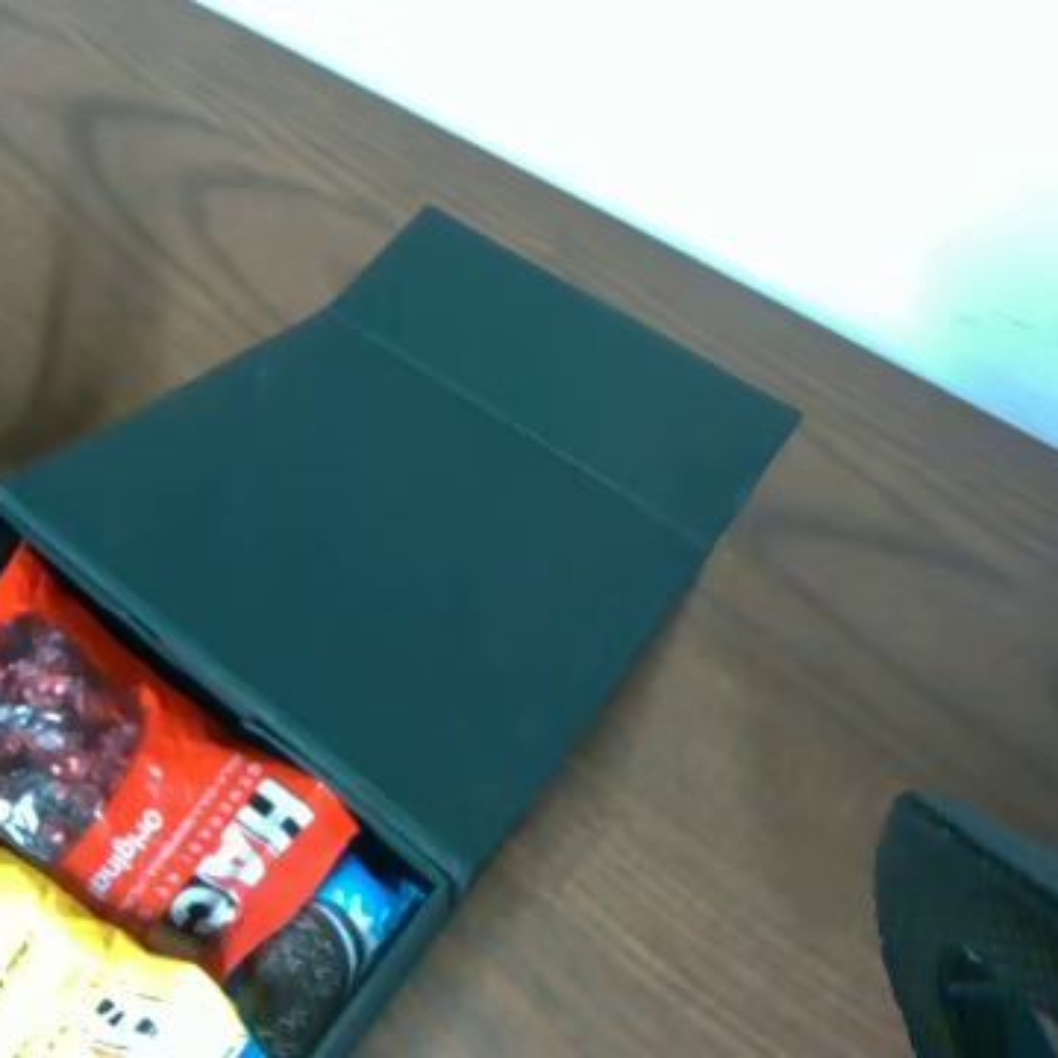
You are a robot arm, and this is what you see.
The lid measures 20.0cm across.
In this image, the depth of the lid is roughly 35.1cm.
